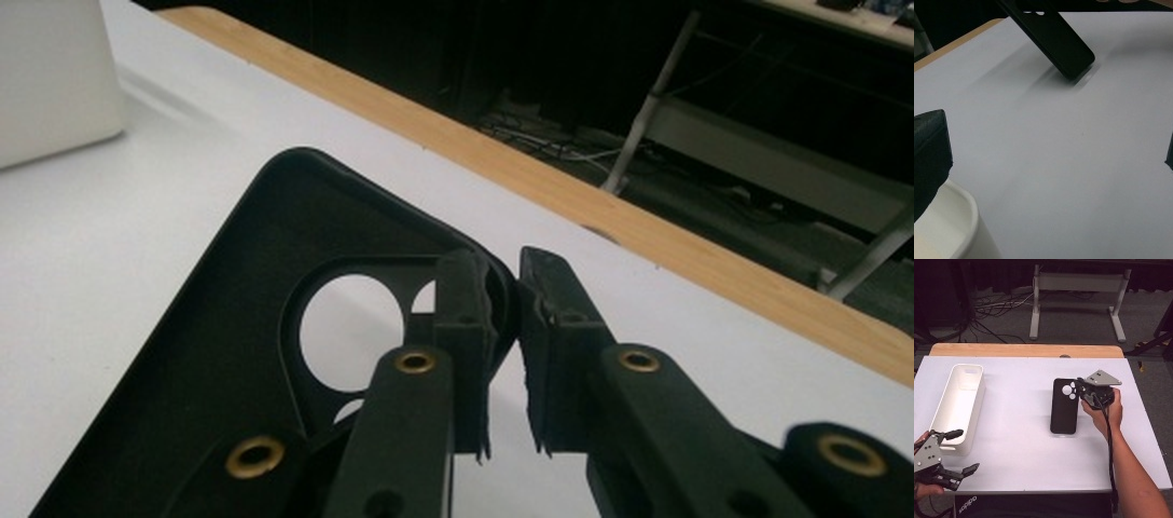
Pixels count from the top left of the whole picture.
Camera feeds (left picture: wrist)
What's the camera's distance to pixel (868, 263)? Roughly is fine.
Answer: Maybe 1.30 meters.
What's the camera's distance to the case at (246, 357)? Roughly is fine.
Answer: Maybe 0.10 meters.
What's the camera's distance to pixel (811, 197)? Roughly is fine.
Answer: Maybe 1.40 meters.
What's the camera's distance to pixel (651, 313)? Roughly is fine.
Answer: Maybe 0.29 meters.
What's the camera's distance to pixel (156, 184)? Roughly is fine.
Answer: Maybe 0.29 meters.
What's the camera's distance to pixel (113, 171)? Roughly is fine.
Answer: Maybe 0.29 meters.
